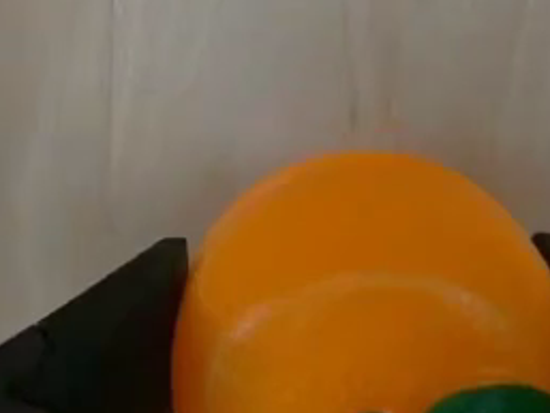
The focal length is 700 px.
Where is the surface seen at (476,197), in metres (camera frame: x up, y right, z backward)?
(0.001, 0.024, -0.083)

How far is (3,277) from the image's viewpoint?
118 millimetres

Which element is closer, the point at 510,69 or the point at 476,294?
the point at 476,294

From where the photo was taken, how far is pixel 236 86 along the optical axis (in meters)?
0.11

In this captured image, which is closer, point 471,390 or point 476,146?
point 471,390

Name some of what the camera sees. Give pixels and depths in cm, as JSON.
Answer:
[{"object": "orange toy fruit", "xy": [369, 334], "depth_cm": 7.1}]

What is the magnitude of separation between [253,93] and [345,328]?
0.05m

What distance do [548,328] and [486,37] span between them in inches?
2.02

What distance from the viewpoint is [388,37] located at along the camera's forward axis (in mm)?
108

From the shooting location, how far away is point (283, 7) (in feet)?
0.35

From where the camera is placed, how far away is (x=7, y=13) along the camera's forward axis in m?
0.11

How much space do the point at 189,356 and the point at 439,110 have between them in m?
0.06

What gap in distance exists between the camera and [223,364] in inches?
2.93

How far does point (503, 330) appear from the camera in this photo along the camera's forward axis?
7.1cm

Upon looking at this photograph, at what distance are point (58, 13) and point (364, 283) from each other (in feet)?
0.23

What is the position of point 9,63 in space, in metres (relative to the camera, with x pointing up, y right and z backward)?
(0.024, -0.044, -0.113)

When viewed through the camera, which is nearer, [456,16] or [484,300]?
[484,300]

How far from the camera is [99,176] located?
115 millimetres
